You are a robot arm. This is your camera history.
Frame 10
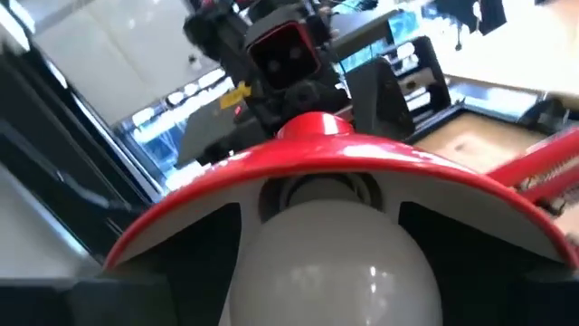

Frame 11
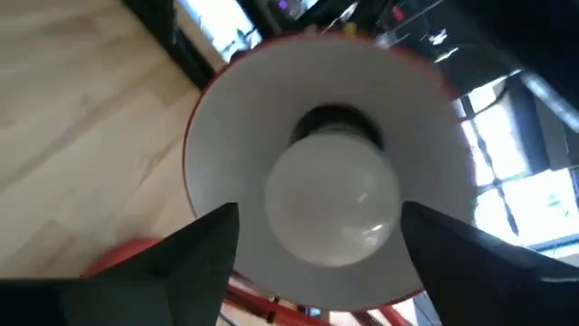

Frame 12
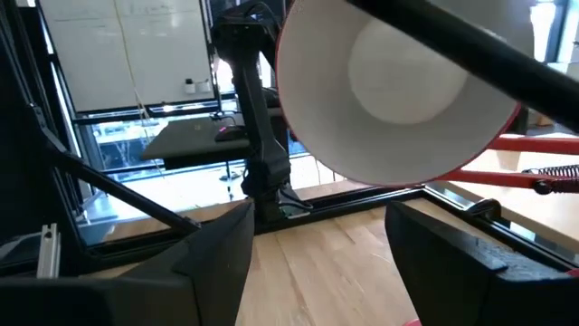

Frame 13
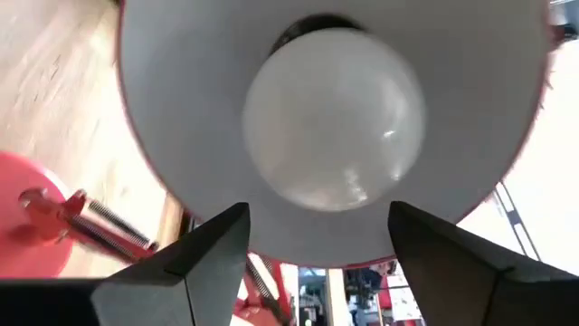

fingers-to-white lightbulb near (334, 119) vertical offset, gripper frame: Up 3.5 centimeters
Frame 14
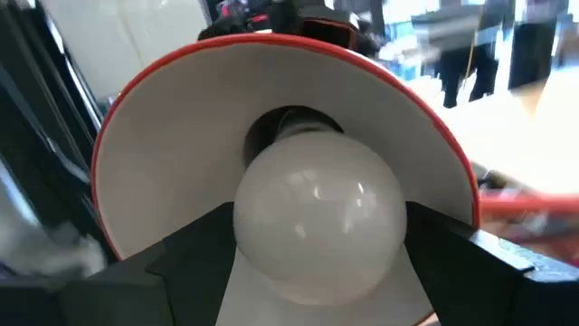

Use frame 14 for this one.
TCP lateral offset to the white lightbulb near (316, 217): Left 0.5 centimeters
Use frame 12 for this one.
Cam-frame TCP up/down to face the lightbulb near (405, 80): Up
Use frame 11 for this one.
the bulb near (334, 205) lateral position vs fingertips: Right 0.5 centimeters
